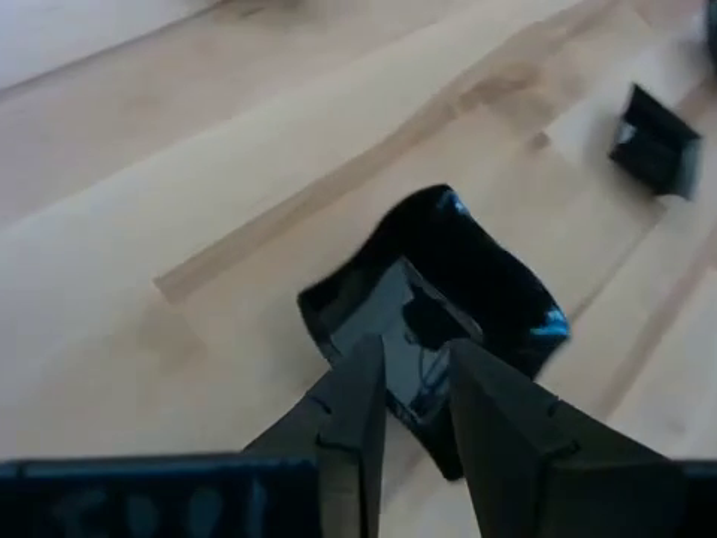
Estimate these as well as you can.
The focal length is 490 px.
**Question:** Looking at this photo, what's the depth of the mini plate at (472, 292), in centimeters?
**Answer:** about 20.8 centimeters

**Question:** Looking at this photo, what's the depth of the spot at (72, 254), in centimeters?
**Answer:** about 17.5 centimeters

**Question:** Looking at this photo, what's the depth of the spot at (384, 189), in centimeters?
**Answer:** about 22.9 centimeters

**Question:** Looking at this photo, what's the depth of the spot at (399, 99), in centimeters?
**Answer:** about 25.0 centimeters

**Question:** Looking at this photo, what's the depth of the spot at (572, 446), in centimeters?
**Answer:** about 6.0 centimeters

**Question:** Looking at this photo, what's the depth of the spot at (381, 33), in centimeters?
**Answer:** about 26.1 centimeters

